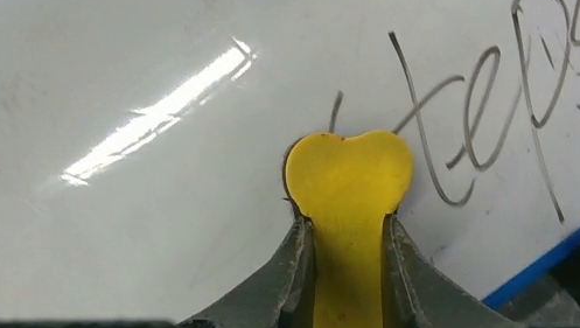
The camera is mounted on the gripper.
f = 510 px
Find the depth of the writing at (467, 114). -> 15.9 centimetres
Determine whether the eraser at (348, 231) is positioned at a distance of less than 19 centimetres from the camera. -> yes
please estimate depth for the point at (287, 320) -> 7.9 centimetres
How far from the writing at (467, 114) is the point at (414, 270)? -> 7.7 centimetres
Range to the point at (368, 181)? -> 14.4 centimetres
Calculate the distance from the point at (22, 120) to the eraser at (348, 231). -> 9.5 centimetres
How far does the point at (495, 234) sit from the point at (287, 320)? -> 10.8 centimetres
